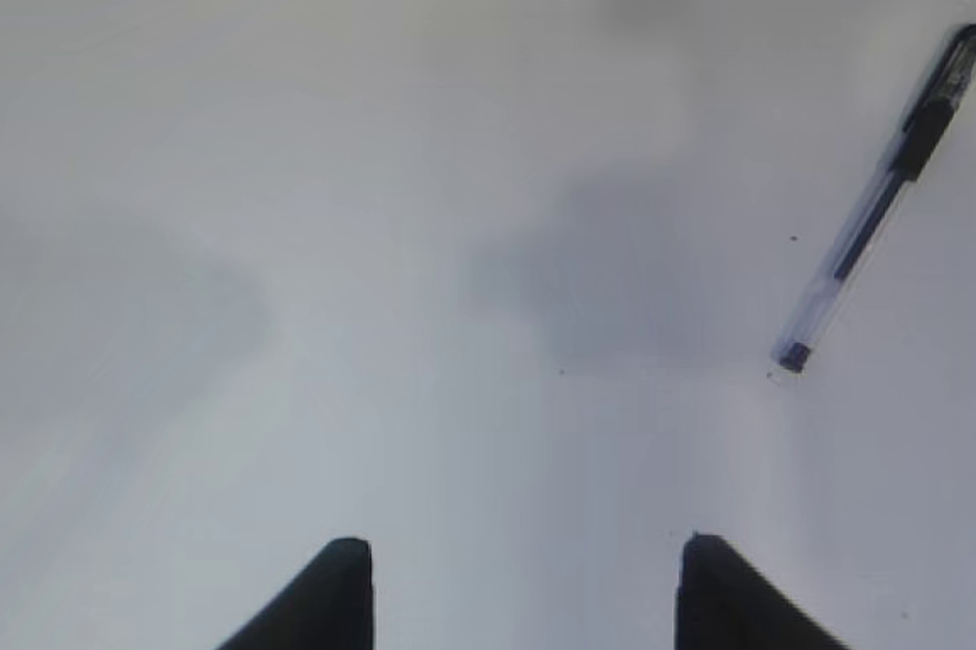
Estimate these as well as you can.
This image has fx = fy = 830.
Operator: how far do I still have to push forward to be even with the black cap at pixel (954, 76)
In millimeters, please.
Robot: It's 226 mm.
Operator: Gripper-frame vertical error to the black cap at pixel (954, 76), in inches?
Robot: The gripper should go 2.6 in up.
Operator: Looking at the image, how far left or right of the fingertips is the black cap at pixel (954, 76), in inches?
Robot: Approximately 6.3 in to the right.
